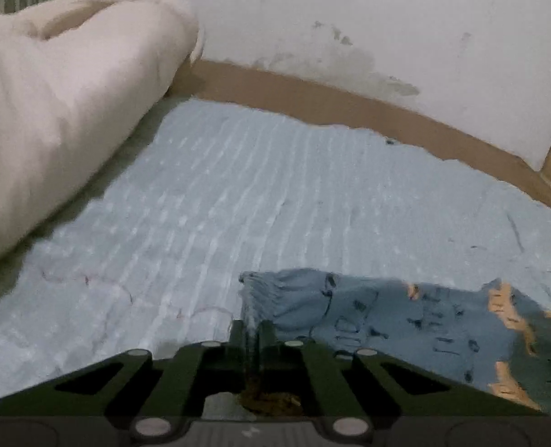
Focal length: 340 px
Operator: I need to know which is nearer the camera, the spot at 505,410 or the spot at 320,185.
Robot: the spot at 505,410
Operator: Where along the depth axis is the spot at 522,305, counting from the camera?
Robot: ~25.4 cm
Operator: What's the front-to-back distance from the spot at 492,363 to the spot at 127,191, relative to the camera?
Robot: ~11.8 cm
